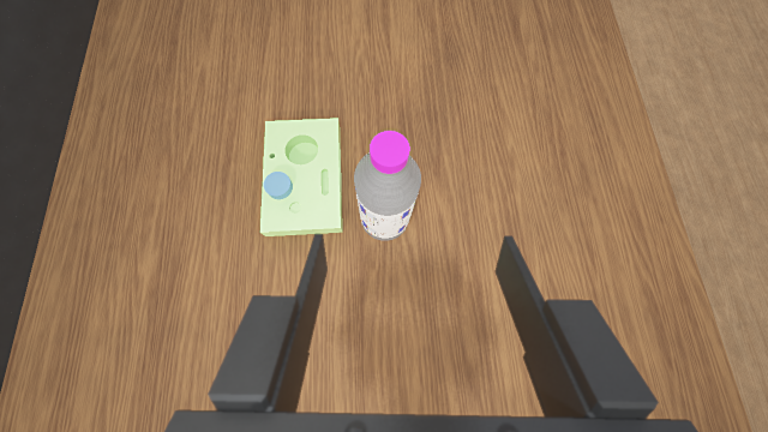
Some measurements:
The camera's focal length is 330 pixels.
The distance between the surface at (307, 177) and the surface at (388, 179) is 0.18 m.
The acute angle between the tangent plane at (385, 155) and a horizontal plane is 0°.
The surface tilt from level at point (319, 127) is 0°.
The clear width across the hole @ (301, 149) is 0.04 m.
